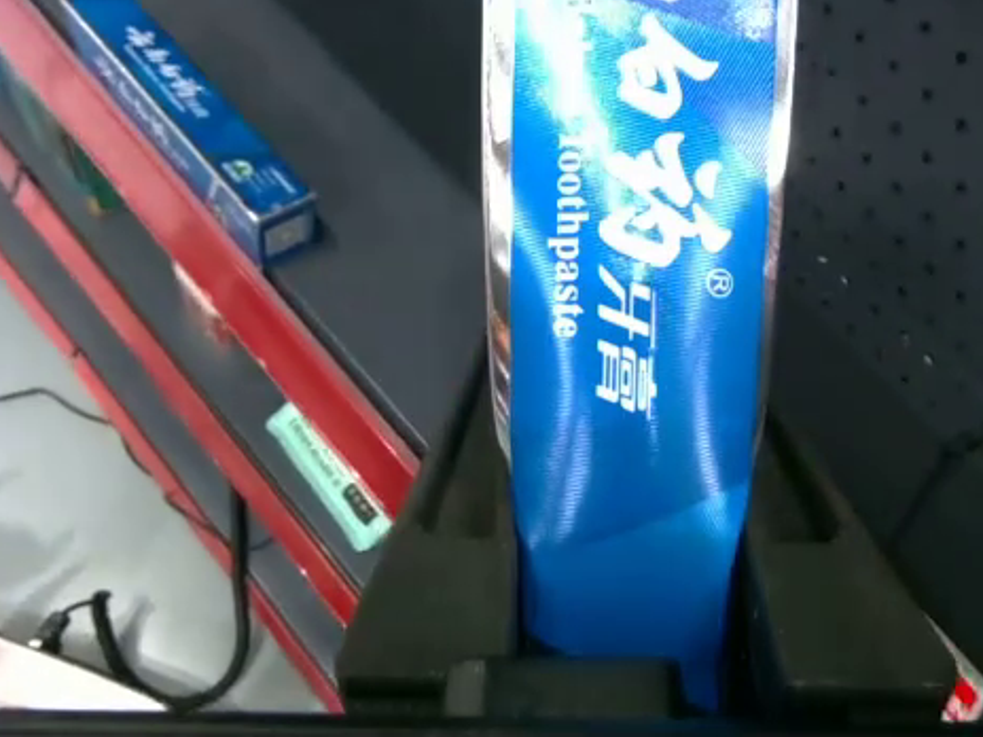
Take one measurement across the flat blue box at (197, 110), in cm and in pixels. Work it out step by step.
Physical size: about 4.6 cm
Endpoints: (157, 144), (219, 93)
Size in pixels = sqrt((219 - 157)^2 + (144 - 93)^2) = 80 px
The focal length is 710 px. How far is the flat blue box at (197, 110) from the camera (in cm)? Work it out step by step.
Depth = focal length * physical size / size in pixels = 710 * 4.6 / 80 = 40.8 cm
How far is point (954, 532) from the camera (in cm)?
45.1
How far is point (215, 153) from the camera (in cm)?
37.4
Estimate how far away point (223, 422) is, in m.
0.754
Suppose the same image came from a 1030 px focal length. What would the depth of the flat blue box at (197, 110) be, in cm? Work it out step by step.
Depth = focal length * physical size / size in pixels = 1030 * 4.6 / 80 = 59.2 cm
